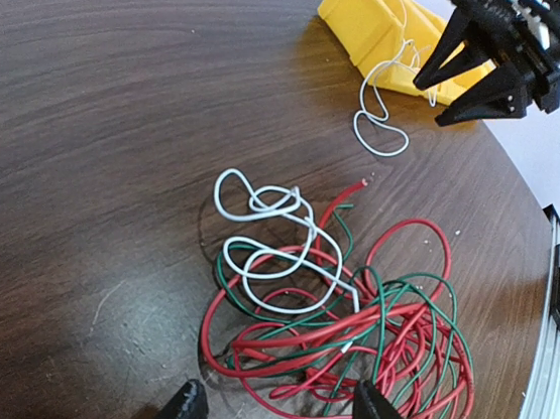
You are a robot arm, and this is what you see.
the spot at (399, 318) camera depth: 8.2 in
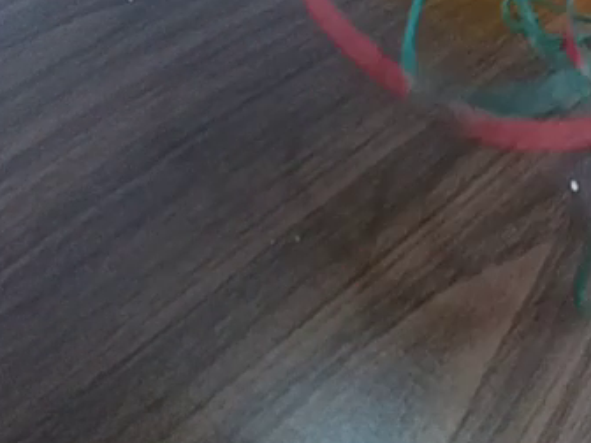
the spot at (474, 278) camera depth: 6.0 in
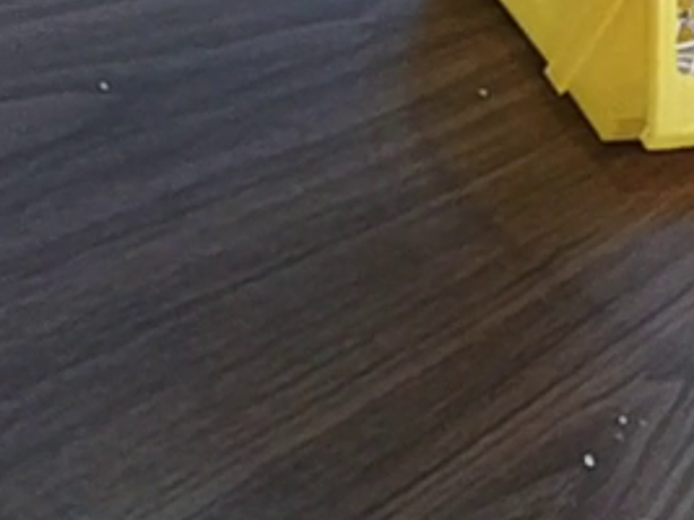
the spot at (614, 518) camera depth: 9.0 in
